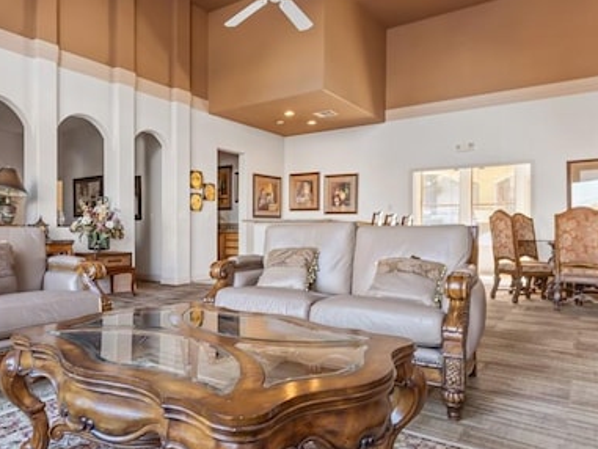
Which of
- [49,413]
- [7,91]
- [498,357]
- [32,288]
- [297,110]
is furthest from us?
[297,110]

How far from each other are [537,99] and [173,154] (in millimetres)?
5553

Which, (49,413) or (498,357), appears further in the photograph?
(498,357)

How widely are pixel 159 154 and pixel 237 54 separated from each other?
2039 millimetres

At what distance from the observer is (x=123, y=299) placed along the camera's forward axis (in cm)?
538

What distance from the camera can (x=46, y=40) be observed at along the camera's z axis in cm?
511

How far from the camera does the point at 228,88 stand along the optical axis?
7369 millimetres

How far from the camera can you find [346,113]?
26.0 feet

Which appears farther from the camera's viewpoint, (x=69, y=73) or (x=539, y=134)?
(x=539, y=134)

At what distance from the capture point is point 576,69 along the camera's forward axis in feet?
24.4

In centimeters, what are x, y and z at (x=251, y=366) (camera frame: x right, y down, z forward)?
(-16, 47, 149)

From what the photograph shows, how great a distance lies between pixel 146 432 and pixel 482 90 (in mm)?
8000

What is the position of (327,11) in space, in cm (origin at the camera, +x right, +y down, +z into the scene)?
(34, -298, 666)

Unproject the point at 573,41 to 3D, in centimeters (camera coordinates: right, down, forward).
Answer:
(384, -262, 744)

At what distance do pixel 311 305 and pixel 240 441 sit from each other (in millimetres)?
1903

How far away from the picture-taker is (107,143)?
6036 millimetres

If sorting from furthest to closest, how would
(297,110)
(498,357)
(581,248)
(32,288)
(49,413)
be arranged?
(297,110), (581,248), (498,357), (32,288), (49,413)

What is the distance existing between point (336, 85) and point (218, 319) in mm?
5354

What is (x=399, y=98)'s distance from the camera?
8.63 meters

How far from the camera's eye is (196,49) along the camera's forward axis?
7.45 metres

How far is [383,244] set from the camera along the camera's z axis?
11.4 ft

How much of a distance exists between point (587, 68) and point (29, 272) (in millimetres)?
7788
